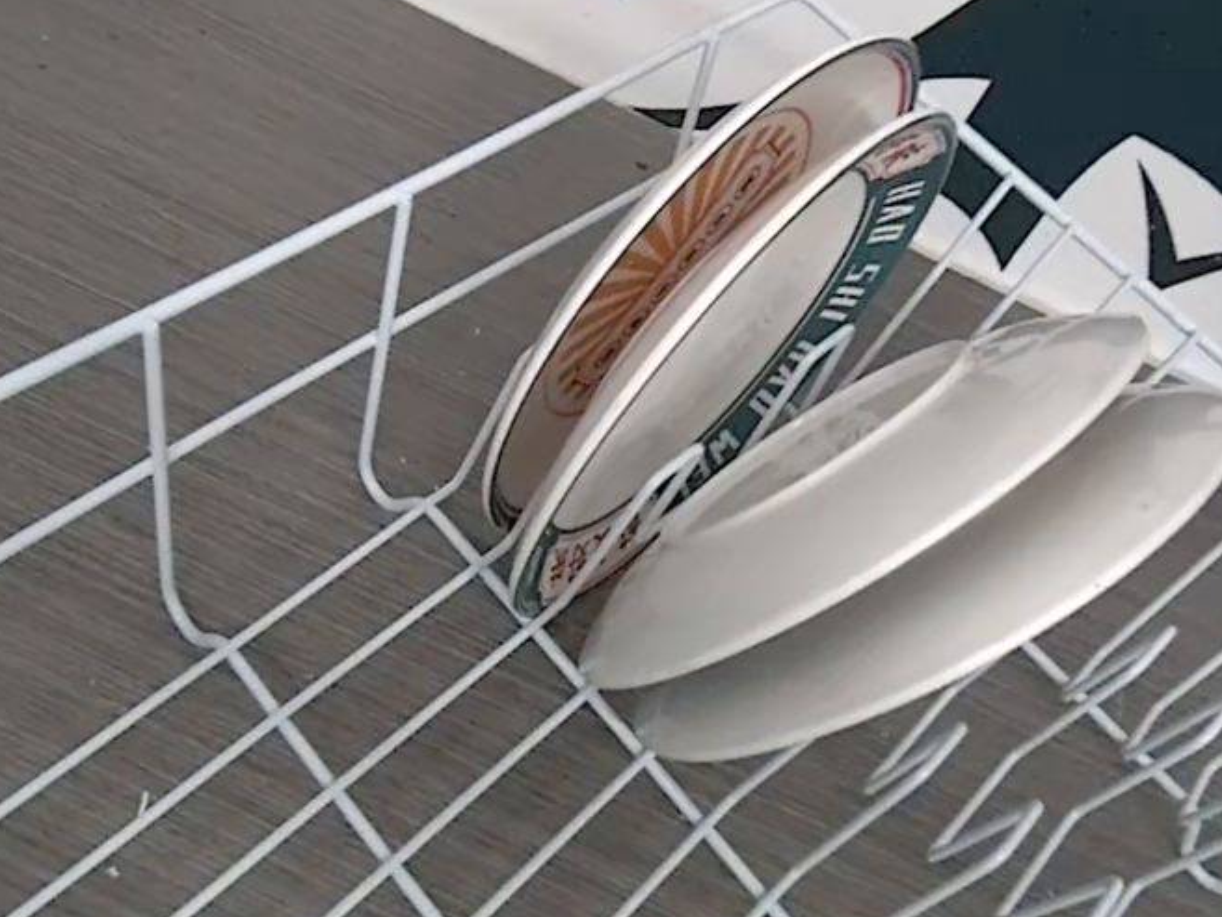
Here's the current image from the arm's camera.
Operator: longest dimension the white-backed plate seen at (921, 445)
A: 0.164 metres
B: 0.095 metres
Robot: A
